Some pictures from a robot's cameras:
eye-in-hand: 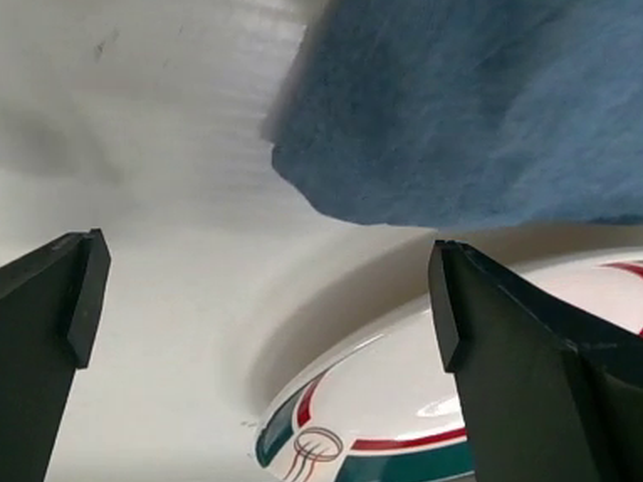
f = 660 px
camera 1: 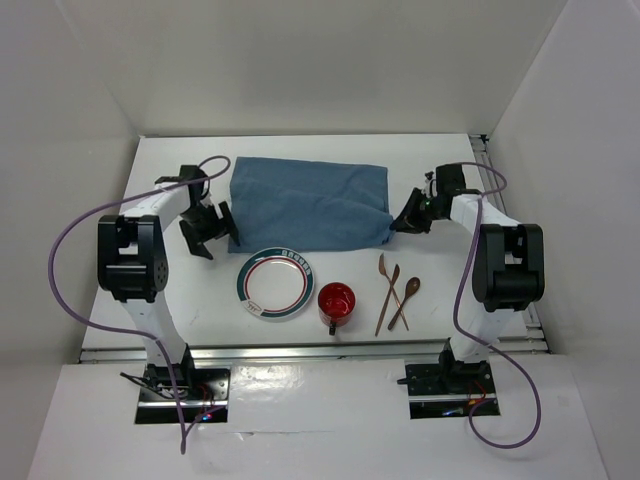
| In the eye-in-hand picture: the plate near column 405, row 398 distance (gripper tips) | 18.7cm. |
